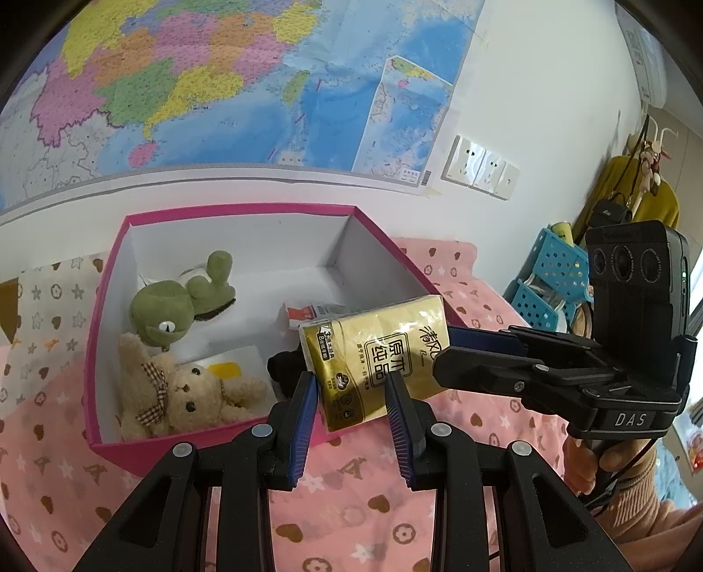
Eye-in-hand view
Question: Range to point (250, 445)? [centimeters]
Answer: around 6.8 centimetres

Question: Tell which is farther away: the yellow tissue pack at pixel (378, 357) or point (177, 185).
Answer: point (177, 185)

Question: What depth does the camera see point (483, 228) at? [centimeters]
Answer: around 54.9 centimetres

Question: Say the depth of point (564, 174). [centimeters]
Answer: around 55.1 centimetres

Question: Any idea how far point (177, 185) is from the yellow tissue pack at pixel (378, 357)? [centimeters]
Answer: around 29.0 centimetres

